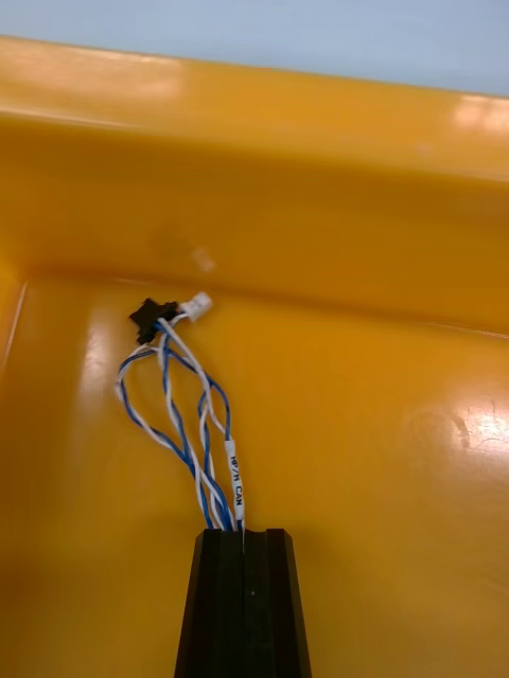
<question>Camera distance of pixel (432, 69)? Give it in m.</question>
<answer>0.144 m</answer>
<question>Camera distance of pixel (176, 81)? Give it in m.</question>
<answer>0.066 m</answer>
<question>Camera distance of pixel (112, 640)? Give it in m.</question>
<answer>0.110 m</answer>
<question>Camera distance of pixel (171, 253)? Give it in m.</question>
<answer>0.106 m</answer>
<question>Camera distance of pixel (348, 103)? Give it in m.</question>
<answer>0.064 m</answer>
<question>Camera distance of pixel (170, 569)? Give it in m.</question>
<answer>0.112 m</answer>
